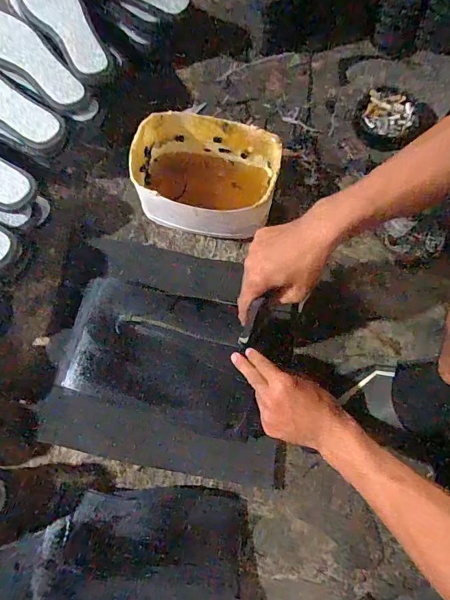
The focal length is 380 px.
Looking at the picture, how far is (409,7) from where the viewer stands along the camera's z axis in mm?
672

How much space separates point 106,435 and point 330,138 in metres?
0.587

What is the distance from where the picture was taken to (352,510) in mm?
493

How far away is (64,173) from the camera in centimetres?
60.2

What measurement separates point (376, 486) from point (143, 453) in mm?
300

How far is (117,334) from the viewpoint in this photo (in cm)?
52.5

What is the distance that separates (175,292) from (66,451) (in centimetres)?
27.0

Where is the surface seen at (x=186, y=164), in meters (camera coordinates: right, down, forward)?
(-0.059, -0.206, 0.600)

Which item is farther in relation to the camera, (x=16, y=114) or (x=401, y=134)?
(x=401, y=134)

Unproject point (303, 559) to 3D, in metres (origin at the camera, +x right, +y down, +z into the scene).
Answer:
(0.101, 0.337, 0.480)

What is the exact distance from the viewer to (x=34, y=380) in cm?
49.4

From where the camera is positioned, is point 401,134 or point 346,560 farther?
point 401,134

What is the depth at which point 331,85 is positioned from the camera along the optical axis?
28.01 inches

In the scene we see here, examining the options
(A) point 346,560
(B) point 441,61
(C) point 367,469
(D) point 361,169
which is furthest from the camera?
(B) point 441,61

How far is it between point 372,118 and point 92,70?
44.7 centimetres

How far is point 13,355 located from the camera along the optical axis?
1.608ft

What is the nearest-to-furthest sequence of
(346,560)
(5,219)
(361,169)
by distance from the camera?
(346,560), (5,219), (361,169)

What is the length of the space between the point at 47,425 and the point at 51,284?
0.188 meters

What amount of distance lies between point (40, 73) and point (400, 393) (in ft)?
2.204

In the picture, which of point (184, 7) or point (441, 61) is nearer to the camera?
point (184, 7)

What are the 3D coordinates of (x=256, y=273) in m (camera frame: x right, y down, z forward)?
(0.034, -0.028, 0.432)

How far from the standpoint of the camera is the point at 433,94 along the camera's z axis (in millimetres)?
772

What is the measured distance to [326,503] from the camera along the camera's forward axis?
500 mm
